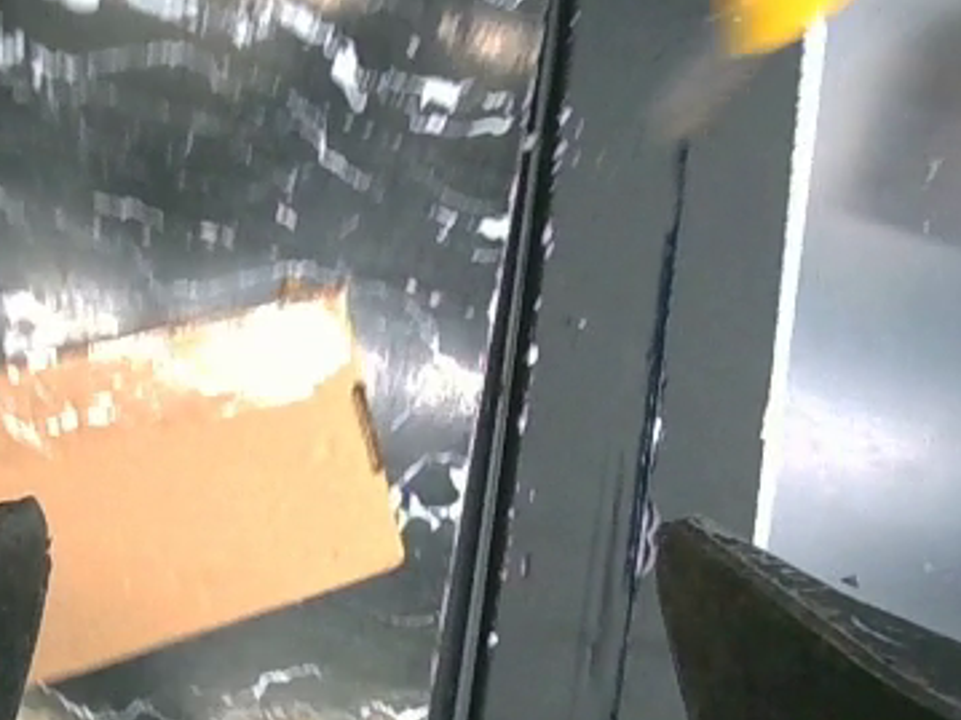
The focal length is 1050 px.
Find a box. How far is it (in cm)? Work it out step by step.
Pixel: (202, 469)
Edges: (37, 367), (96, 667)
Size in pixels = √((96 − 37)² + (667 − 367)²) = 306 px
Actual size ≈ 8.9 cm
Depth = focal length × actual size / size in pixels = 1050 × 8.9 / 306 = 30.5 cm
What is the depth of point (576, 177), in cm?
42.9
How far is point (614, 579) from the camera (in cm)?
43.0
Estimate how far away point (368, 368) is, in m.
0.396
